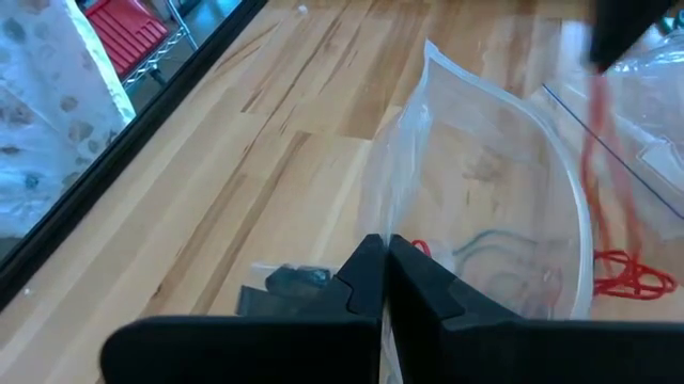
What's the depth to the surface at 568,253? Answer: 25.6cm
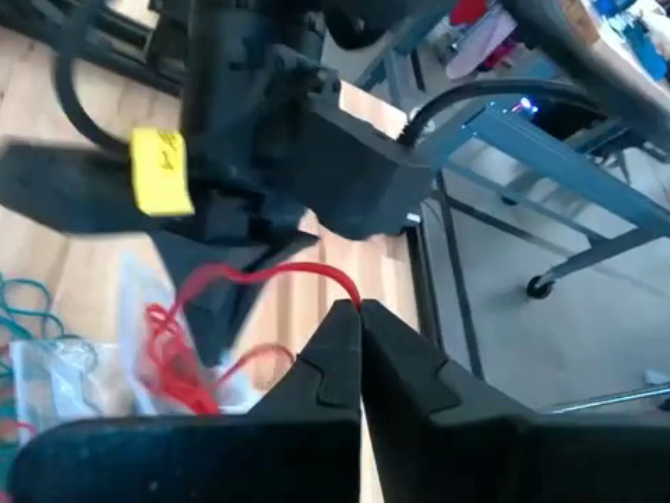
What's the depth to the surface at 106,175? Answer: 13.0cm
